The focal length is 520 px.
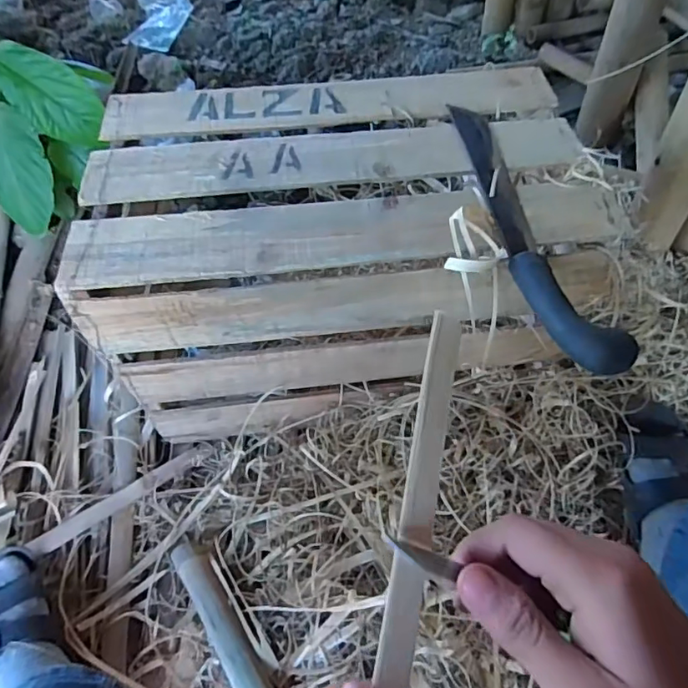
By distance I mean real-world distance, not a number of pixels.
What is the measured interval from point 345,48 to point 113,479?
1.264 metres

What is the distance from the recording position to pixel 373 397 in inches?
28.45

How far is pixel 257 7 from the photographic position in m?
1.563

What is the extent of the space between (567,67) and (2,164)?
1.234 meters

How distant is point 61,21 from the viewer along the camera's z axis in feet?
4.902

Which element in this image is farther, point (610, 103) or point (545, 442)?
point (610, 103)

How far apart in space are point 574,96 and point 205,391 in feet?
3.862

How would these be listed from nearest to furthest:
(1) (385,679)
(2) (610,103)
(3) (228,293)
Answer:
(1) (385,679), (3) (228,293), (2) (610,103)

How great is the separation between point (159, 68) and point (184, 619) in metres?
1.262

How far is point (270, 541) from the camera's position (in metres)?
0.696

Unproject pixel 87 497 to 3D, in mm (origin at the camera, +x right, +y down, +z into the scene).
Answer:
(-372, 222, 755)

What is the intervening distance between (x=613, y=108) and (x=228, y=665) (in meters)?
1.283

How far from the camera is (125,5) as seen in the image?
5.016ft

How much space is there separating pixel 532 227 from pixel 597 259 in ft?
0.252

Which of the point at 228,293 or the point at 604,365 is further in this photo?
the point at 228,293

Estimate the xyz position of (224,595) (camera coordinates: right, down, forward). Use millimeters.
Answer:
(-150, 316, 654)

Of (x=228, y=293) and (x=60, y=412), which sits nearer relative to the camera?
(x=228, y=293)

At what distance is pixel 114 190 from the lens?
0.586 metres

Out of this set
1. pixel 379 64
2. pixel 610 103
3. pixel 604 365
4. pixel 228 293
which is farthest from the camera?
pixel 379 64

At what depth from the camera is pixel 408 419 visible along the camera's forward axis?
694mm

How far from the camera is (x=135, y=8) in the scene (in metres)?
1.522

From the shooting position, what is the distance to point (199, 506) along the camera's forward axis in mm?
737

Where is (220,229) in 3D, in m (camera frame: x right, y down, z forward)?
(-0.130, -0.122, 0.552)
